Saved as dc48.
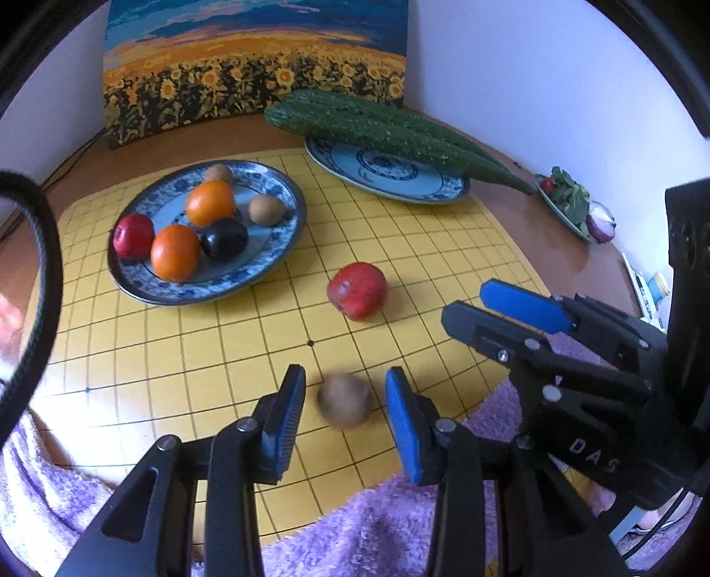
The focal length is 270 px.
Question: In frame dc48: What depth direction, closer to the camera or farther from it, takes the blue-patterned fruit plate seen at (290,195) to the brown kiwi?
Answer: Closer

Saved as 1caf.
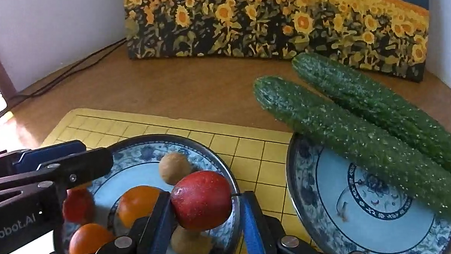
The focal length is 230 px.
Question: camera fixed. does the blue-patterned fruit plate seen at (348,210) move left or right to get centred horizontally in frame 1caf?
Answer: Left

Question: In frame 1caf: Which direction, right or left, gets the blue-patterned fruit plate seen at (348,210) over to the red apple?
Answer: Left

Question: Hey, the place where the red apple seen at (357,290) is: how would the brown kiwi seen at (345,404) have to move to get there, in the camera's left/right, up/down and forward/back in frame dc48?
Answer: 0.6 centimetres to the right, 5.1 centimetres up, 2.0 centimetres forward

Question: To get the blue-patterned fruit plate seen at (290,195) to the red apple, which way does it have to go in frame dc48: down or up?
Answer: Down

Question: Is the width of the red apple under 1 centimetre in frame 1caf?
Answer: No

